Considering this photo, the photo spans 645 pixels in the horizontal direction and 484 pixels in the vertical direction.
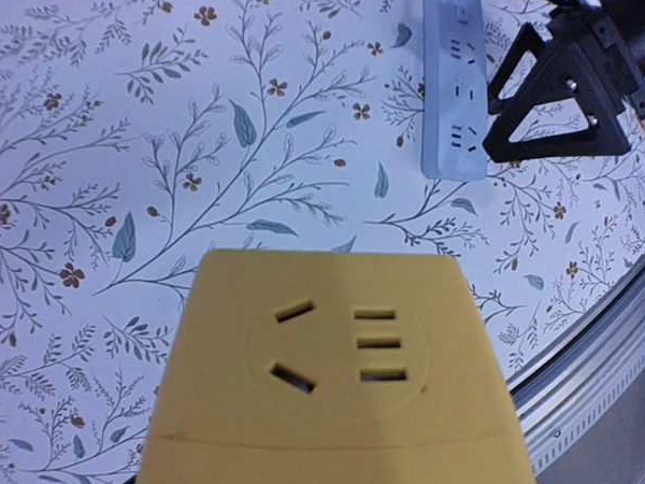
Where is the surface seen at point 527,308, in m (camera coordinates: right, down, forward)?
(0.188, 0.061, 0.299)

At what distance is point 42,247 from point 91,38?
15.6 cm

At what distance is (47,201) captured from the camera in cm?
20.6

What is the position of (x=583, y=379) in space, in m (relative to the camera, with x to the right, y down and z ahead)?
(0.300, 0.159, 0.329)

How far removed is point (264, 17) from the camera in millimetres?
232

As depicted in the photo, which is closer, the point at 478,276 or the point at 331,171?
the point at 331,171

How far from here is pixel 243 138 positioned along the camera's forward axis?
0.772ft

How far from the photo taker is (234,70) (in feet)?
0.756

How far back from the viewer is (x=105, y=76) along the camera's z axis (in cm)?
21.0

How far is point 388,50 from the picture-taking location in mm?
254

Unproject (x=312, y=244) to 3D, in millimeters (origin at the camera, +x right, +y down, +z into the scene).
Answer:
(-7, 2, 251)

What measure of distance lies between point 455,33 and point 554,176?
16.6 cm

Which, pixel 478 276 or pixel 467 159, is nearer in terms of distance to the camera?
pixel 467 159

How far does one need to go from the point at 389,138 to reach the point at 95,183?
0.693 ft

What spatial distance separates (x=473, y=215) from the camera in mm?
278

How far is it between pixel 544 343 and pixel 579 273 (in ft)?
0.271

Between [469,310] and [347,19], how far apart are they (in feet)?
0.838

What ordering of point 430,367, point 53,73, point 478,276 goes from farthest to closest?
point 478,276 > point 53,73 > point 430,367

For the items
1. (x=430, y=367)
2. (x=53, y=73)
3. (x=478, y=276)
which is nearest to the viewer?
(x=430, y=367)

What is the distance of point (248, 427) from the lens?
4.8cm

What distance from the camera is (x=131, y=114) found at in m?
0.217

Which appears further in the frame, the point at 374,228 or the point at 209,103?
the point at 374,228

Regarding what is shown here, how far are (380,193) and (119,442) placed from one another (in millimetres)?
277
